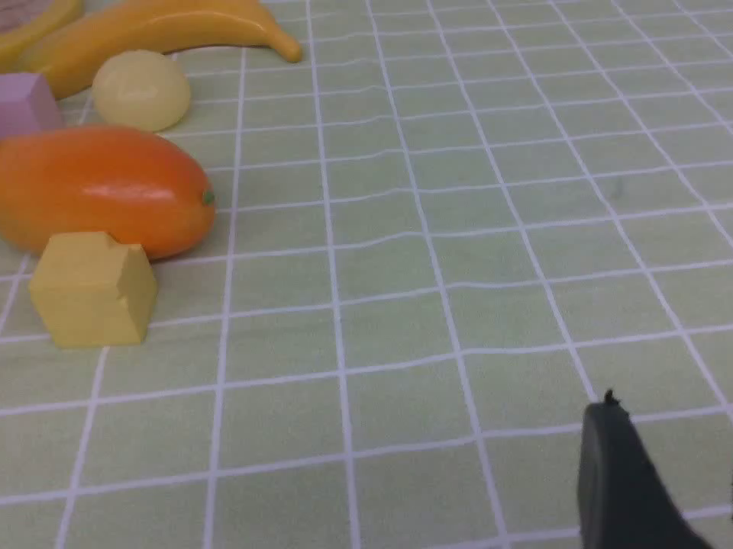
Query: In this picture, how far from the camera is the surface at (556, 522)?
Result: 9 inches
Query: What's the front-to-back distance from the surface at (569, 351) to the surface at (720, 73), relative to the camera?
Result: 6 inches
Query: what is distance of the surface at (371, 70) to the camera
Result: 19 inches
